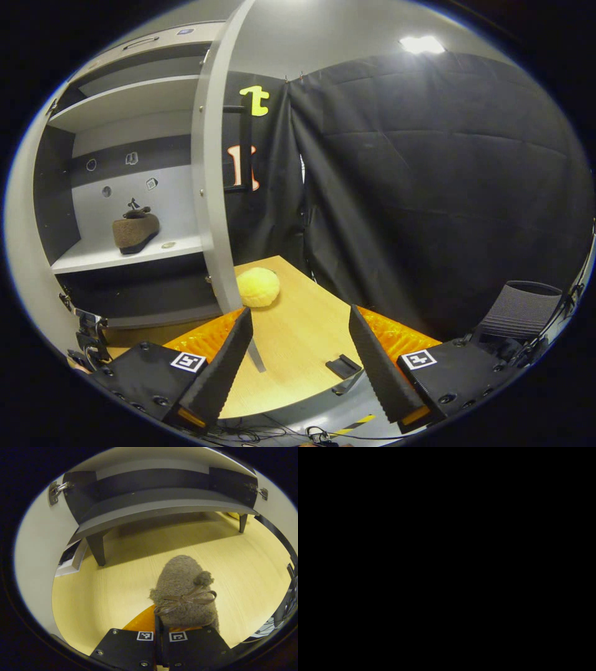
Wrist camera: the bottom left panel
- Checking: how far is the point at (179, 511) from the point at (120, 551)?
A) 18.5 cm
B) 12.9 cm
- A)
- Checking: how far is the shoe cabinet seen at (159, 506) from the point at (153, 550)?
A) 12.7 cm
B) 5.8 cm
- A)
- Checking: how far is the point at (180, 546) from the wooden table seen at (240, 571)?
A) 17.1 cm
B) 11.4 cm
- A)
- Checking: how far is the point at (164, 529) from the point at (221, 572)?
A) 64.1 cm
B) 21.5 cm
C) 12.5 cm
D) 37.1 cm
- B)
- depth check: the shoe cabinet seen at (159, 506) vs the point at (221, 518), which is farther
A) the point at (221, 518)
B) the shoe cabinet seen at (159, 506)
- A)
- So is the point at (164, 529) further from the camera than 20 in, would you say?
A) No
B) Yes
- A)
